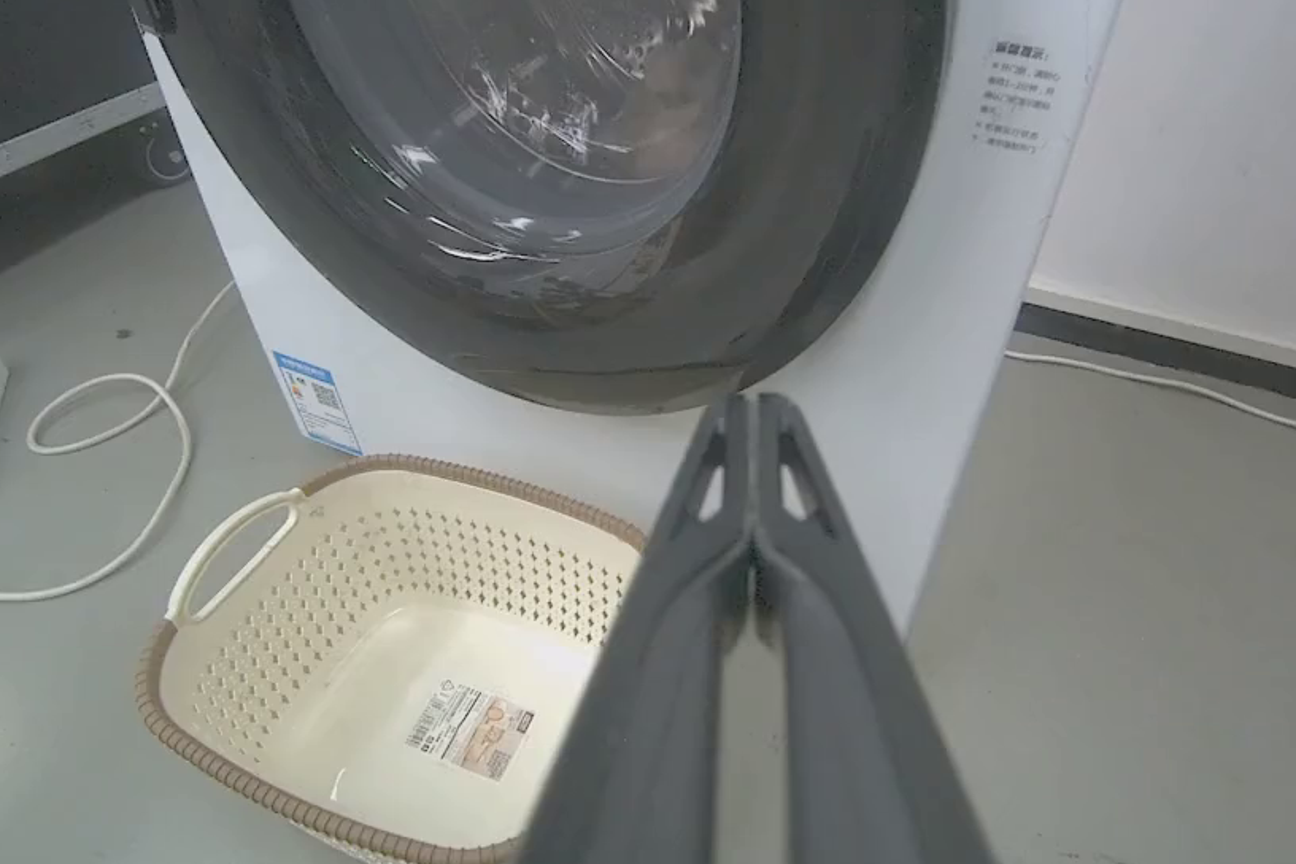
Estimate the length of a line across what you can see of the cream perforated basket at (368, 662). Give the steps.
True size ≈ 25.3 cm
Edges: (299, 824), (453, 465)
Size in the image = √((453 - 299)² + (824 - 465)²) = 391 px
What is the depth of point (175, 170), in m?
1.25
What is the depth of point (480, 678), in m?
0.61
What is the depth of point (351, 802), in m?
0.54
